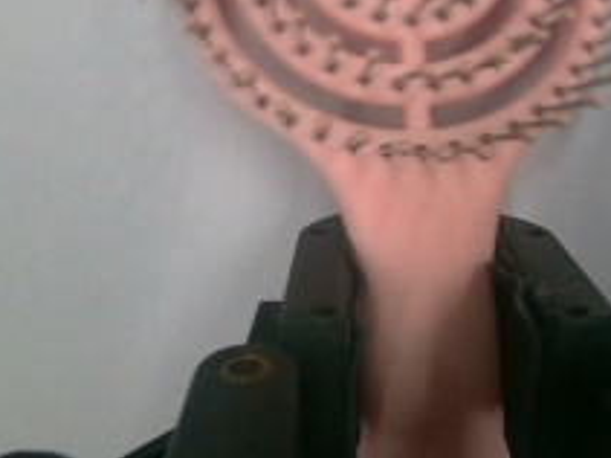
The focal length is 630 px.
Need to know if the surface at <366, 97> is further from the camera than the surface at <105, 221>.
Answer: no
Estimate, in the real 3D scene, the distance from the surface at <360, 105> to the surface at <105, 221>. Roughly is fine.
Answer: 53 millimeters
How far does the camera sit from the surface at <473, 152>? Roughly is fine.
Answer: 81 millimeters
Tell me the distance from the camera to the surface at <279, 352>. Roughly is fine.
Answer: 69 millimeters
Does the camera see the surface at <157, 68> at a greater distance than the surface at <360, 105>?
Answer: yes
